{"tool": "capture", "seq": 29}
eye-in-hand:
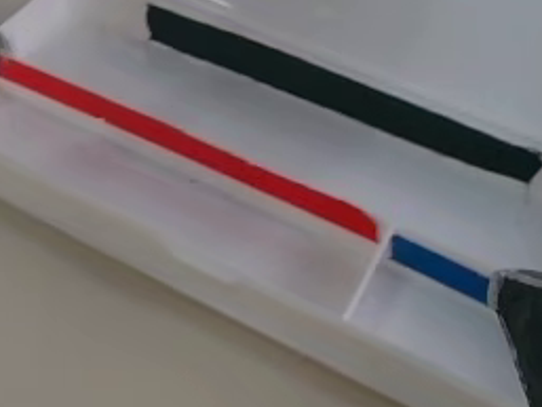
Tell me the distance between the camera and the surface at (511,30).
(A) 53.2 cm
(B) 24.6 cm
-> B
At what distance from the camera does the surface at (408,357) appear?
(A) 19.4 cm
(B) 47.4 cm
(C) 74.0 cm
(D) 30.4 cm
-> A
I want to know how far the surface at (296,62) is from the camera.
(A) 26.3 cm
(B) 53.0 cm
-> A
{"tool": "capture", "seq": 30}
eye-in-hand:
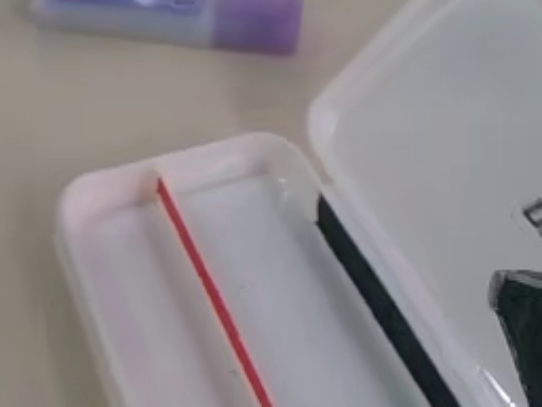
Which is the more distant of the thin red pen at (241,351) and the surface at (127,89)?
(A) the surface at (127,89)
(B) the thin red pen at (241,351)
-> A
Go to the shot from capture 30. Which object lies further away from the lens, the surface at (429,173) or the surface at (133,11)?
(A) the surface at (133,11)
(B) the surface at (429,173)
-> A
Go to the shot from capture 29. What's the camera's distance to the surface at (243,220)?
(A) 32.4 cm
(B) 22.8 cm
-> B
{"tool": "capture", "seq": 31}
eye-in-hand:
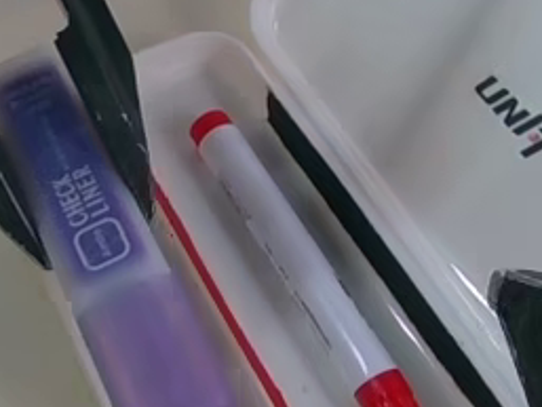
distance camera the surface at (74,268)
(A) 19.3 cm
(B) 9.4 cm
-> A
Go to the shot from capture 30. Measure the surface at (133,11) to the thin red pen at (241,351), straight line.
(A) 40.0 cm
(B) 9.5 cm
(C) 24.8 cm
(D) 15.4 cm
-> D
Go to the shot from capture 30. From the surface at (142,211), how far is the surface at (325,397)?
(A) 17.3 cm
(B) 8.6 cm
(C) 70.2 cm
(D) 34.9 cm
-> B
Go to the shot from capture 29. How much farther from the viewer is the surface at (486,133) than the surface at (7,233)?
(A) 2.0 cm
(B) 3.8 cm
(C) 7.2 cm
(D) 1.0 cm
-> B
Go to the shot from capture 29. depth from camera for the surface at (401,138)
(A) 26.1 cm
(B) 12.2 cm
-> A
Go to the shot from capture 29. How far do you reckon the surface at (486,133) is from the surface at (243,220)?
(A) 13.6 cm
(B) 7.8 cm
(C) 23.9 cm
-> B
